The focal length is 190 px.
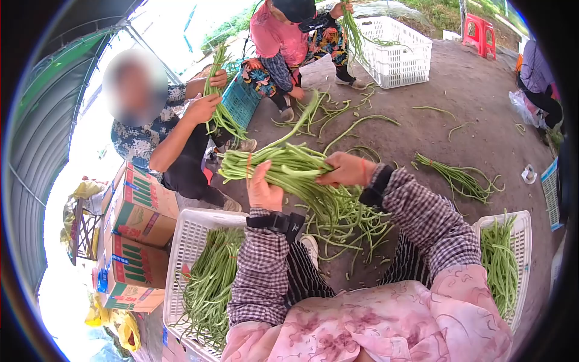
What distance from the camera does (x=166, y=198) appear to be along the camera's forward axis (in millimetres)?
1133

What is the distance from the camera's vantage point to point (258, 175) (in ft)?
1.122

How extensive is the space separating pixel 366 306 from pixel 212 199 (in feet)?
2.536

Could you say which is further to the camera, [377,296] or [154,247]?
[154,247]

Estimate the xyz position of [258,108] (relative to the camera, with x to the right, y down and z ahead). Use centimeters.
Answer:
(-22.8, -54.4, 126.8)

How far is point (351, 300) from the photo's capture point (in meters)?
0.285

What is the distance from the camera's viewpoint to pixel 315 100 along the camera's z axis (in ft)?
3.565

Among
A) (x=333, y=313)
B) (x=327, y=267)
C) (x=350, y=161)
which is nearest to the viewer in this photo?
(x=333, y=313)

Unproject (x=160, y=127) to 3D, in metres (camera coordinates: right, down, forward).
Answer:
(-0.617, -0.260, 0.699)

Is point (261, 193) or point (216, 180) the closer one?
point (261, 193)

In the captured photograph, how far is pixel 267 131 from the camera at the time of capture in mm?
1135

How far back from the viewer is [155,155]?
565 millimetres

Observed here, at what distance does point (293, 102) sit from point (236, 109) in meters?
0.377

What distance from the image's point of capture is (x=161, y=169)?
23.64 inches

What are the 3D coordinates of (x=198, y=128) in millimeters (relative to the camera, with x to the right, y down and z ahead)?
(-454, -269, 815)

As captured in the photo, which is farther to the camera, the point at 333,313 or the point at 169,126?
the point at 169,126

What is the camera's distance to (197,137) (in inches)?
32.43

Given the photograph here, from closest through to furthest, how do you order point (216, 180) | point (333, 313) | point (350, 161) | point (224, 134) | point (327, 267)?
1. point (333, 313)
2. point (350, 161)
3. point (327, 267)
4. point (224, 134)
5. point (216, 180)

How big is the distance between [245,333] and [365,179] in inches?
12.68

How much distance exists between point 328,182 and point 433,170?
0.645 meters

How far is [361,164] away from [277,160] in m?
0.173

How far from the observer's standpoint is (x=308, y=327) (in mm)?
226

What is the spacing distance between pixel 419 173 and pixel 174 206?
58.82 inches
